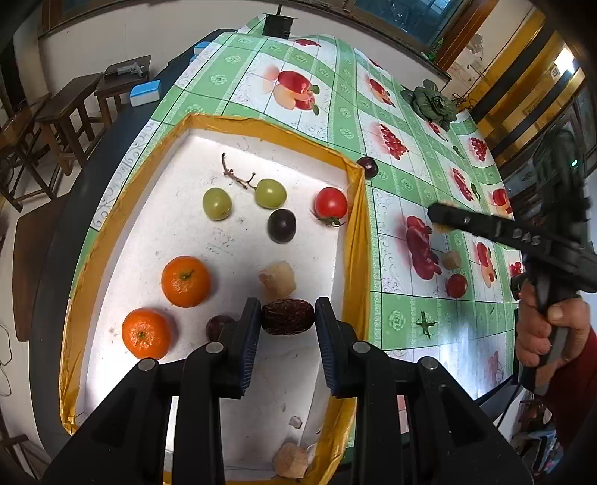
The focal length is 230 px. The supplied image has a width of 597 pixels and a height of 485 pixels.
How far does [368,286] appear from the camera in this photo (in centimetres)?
16.0

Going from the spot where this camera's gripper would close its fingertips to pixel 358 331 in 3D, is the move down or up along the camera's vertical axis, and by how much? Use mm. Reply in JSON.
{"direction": "down", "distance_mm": 26}

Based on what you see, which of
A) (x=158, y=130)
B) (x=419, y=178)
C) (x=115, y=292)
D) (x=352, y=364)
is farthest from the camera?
(x=419, y=178)

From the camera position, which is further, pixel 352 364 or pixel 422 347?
pixel 422 347

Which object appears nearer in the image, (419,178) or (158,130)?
(158,130)

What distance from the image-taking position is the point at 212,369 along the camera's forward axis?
0.065 meters

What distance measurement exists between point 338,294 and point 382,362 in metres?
0.124

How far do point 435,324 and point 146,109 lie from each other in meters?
0.447

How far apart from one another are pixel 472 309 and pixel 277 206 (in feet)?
1.040

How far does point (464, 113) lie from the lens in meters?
0.505

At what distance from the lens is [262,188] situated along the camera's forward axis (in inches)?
7.54

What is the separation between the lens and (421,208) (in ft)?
0.957

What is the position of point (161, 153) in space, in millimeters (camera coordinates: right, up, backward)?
(-110, 79, -168)

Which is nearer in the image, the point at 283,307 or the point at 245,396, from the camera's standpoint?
the point at 283,307

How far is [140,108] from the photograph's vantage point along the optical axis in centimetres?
21.7

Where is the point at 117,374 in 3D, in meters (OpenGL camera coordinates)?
(-0.126, -0.096, -0.116)

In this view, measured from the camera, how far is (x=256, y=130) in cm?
19.9

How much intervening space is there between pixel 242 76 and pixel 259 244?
0.237 m

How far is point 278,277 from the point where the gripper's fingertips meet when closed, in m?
0.038

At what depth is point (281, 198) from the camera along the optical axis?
197 mm

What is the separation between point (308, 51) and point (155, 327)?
1.517 ft

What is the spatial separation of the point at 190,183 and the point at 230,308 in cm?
11.6

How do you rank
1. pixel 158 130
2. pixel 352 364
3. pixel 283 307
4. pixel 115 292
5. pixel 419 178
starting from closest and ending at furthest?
pixel 352 364, pixel 283 307, pixel 115 292, pixel 158 130, pixel 419 178

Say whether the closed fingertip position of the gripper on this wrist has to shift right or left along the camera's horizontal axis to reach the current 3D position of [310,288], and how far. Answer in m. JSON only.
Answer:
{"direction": "right", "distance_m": 0.020}

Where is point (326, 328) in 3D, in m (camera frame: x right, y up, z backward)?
(0.016, -0.036, -0.092)

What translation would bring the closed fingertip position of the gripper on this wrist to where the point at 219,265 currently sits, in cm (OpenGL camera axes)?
(-5.3, 1.9, -4.5)

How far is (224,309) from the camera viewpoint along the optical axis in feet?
0.538
